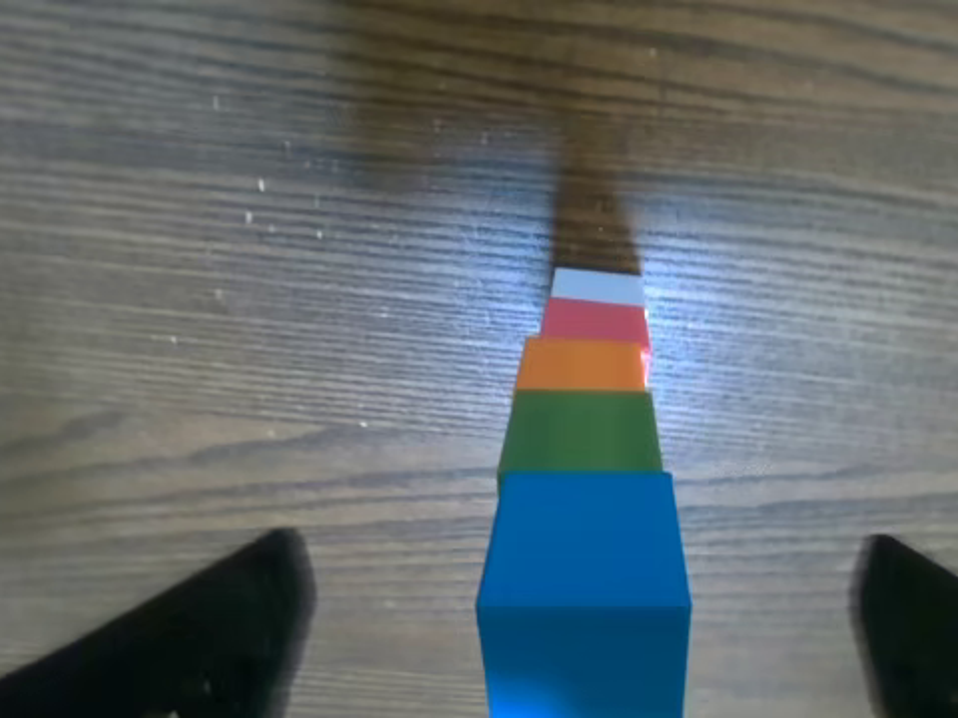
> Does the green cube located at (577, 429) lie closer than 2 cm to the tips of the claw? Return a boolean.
false
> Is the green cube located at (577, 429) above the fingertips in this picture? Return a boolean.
true
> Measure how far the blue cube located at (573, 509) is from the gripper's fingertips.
1.1 cm
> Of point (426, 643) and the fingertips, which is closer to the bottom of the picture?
point (426, 643)
